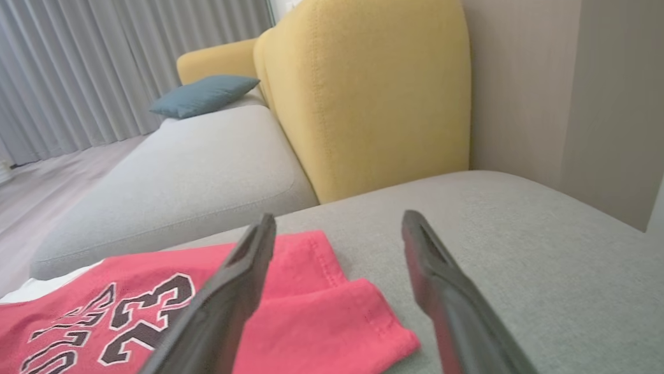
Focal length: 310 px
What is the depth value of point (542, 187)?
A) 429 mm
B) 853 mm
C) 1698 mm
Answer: A) 429 mm
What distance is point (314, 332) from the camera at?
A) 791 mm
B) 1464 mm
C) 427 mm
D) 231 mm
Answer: D) 231 mm
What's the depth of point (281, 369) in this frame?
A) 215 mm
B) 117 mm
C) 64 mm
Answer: A) 215 mm
